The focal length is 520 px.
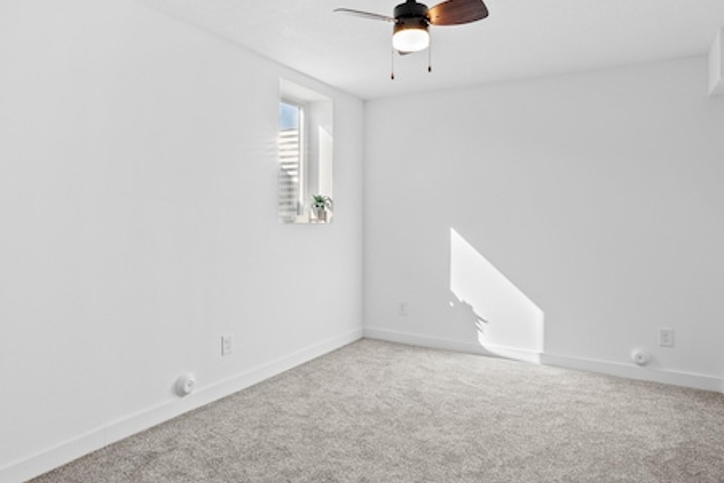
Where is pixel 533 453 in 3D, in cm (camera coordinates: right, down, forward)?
(84, 104, 255)

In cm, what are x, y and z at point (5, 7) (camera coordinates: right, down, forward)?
(-150, -99, 224)

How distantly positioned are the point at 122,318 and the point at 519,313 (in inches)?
113

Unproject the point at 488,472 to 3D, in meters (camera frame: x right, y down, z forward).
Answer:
(0.58, 1.04, 2.36)

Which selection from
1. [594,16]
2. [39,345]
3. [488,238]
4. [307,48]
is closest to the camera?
[39,345]

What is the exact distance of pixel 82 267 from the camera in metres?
2.58

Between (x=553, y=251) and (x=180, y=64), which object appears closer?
(x=180, y=64)

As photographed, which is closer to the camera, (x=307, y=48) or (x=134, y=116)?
(x=134, y=116)

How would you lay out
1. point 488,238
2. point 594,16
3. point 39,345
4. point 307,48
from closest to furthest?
point 39,345, point 594,16, point 307,48, point 488,238

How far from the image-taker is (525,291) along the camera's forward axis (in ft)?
13.6

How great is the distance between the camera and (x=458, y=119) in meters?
4.38

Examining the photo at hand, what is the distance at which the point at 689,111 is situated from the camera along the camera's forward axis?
3454mm

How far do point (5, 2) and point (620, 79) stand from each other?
3.68 m

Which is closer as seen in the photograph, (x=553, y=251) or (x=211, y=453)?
(x=211, y=453)

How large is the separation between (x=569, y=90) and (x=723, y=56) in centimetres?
110

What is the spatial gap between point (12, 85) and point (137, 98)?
631mm

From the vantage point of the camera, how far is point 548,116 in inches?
157

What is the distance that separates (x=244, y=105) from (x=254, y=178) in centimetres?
49

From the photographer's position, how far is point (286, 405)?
3.24m

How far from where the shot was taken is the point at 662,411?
3.06 metres

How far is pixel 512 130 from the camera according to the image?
4134 millimetres

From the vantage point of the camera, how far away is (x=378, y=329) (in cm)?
487

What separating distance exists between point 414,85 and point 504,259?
161 centimetres
